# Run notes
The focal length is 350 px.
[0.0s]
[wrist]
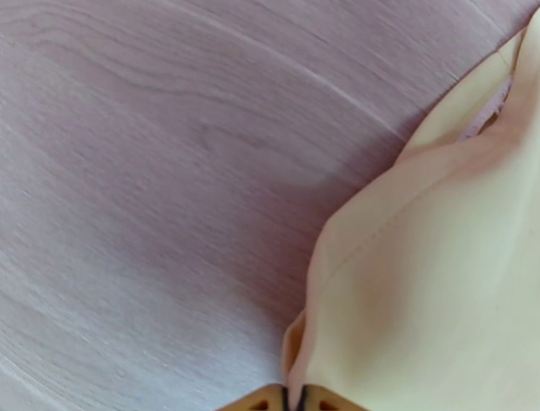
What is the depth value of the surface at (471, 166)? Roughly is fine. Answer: ~13 cm.
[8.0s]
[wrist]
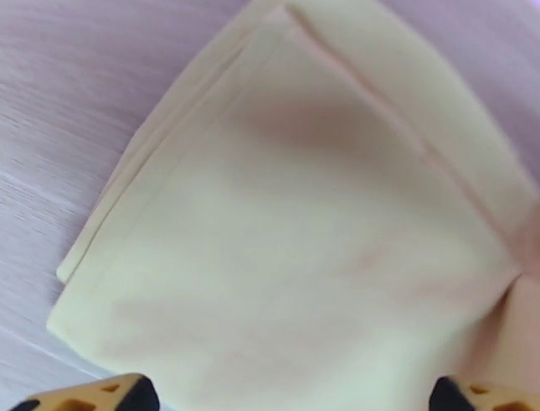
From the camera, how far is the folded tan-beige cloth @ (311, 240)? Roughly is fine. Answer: ~19 cm.
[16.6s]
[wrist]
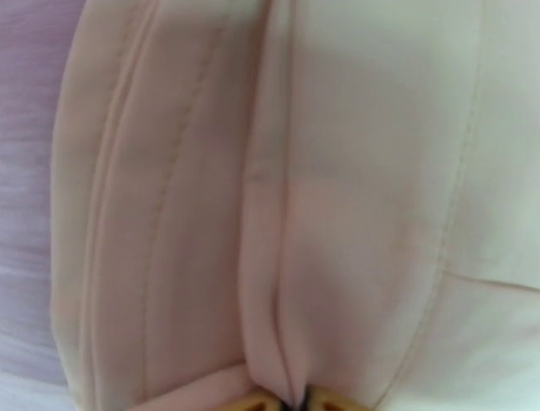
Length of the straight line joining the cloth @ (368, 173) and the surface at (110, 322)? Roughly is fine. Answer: ~7 cm.
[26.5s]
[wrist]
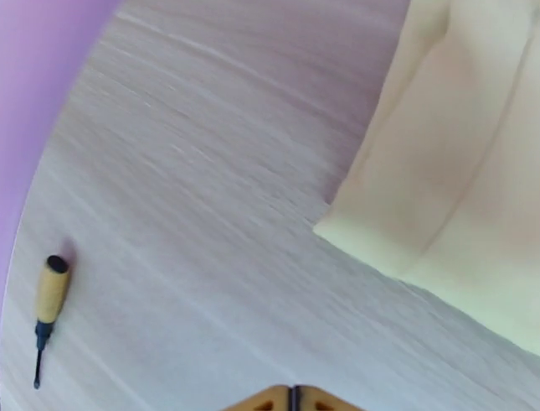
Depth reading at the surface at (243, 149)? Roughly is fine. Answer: ~19 cm.
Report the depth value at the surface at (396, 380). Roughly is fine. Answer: ~16 cm.
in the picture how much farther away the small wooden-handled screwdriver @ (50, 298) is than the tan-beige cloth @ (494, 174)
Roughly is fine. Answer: ~10 cm.
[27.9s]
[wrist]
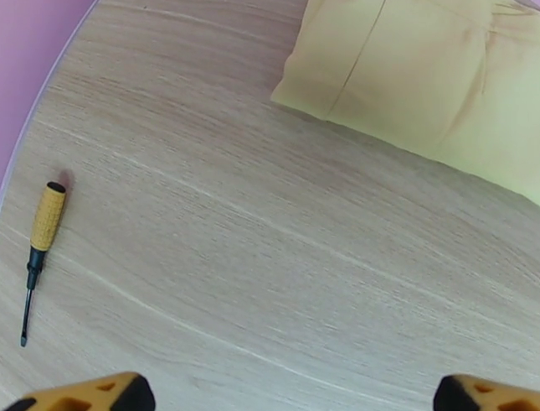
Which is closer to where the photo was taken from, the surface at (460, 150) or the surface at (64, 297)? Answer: The surface at (460, 150).
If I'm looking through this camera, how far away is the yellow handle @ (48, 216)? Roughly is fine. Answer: ~24 cm.
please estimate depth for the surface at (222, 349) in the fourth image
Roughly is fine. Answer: ~19 cm.
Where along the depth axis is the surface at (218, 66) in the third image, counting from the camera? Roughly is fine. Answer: ~7 cm.
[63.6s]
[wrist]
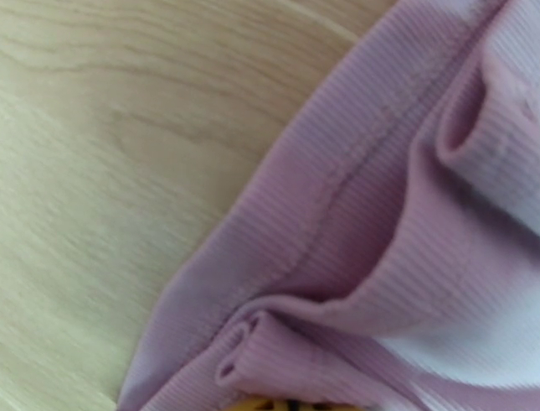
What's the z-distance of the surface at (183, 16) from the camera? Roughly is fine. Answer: ~7 cm.
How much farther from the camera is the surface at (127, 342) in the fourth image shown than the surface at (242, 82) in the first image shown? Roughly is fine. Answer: 8 cm.
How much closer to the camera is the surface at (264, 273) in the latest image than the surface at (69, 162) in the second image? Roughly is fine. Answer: 9 cm.
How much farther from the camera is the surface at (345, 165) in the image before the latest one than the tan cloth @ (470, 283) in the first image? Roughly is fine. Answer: 11 cm.
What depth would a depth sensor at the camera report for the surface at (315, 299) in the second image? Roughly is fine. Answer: ~19 cm.
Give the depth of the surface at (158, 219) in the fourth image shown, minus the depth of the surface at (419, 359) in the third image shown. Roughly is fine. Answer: 12 cm.
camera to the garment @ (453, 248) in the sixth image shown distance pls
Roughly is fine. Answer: ~6 cm.
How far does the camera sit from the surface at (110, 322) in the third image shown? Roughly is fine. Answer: ~8 cm.
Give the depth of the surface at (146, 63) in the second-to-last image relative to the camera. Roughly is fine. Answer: ~26 cm.
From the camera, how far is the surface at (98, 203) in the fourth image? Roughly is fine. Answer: ~22 cm.
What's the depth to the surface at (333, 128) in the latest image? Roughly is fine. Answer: ~7 cm.
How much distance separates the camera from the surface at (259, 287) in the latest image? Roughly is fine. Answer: ~8 cm.
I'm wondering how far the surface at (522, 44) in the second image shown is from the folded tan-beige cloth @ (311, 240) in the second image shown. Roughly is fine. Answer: ~27 cm.
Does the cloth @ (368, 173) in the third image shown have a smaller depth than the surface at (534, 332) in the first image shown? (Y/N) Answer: Y.
